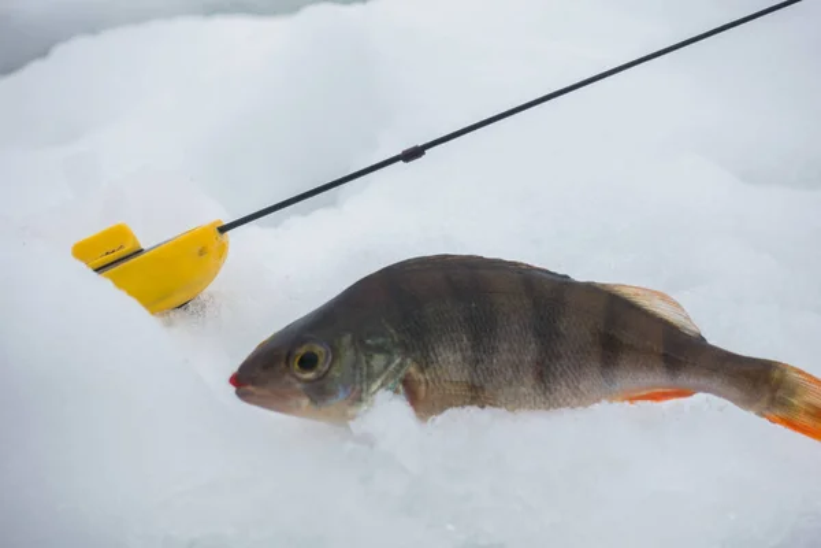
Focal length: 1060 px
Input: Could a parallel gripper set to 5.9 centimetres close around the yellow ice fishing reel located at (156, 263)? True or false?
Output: True.
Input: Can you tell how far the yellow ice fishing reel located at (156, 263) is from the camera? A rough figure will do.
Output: About 38 centimetres.
